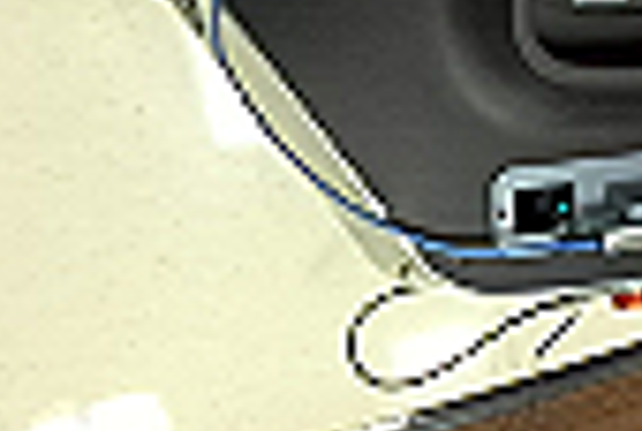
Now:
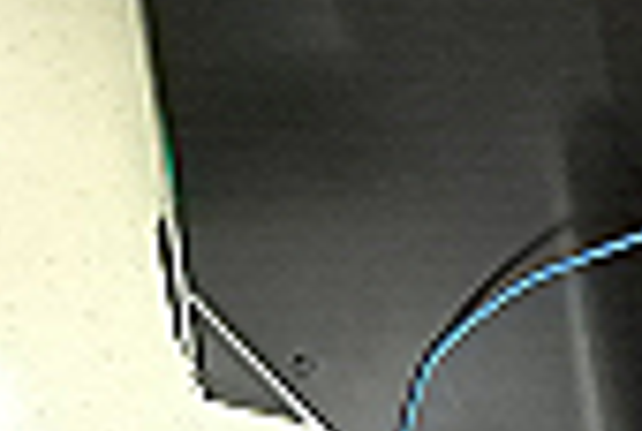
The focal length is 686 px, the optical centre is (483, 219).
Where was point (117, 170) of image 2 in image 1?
out of view
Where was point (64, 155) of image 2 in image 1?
out of view
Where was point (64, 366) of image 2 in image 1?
out of view
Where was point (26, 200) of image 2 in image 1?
out of view
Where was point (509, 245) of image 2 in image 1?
out of view
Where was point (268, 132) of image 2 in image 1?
out of view
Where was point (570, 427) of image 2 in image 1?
out of view
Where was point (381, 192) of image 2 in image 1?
out of view
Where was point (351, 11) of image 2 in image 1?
out of view
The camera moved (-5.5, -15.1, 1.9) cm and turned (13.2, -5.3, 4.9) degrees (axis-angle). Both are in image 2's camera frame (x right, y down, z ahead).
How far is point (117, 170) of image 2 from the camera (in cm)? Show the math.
Same point in image 1: out of view, so can't triangulate
Depth ≈ 57.6 cm
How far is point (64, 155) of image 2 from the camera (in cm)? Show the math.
Same point in image 1: out of view, so can't triangulate
Depth ≈ 56.6 cm
